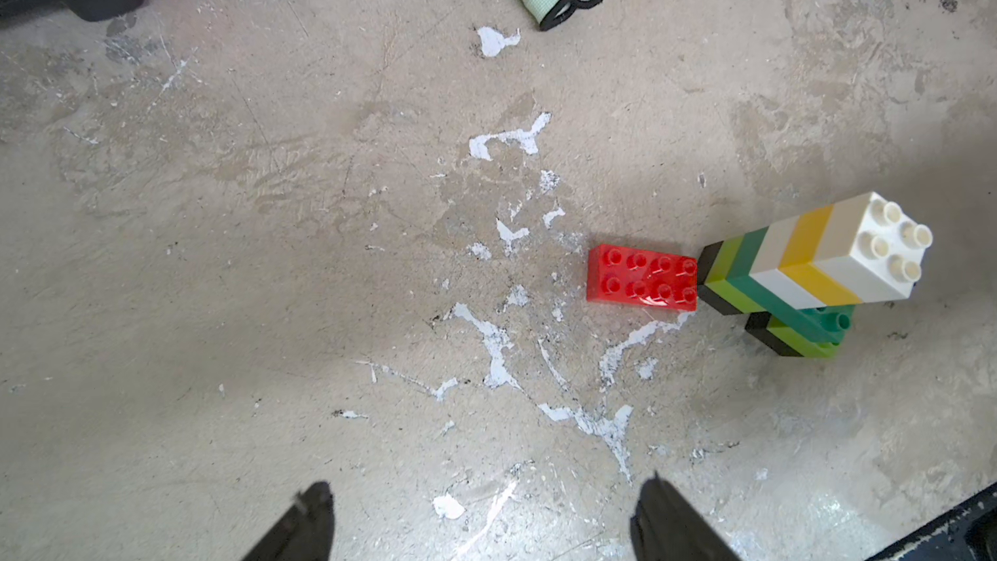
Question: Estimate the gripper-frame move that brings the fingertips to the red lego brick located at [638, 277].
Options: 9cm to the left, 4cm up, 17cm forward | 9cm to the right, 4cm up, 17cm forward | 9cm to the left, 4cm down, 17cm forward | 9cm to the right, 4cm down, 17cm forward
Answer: 9cm to the right, 4cm down, 17cm forward

